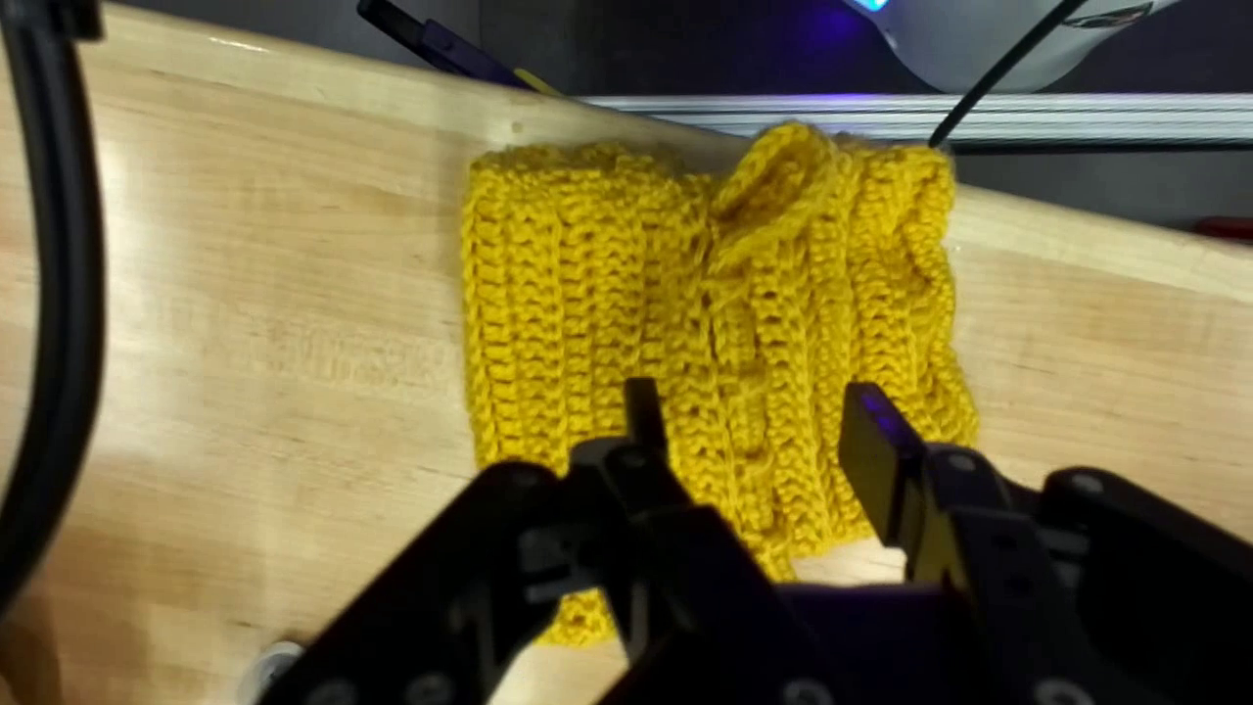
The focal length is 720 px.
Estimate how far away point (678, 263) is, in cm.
22.8
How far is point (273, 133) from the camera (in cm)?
26.8
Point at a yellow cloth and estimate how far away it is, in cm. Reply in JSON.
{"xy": [750, 285], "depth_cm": 22.4}
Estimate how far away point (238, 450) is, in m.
0.289
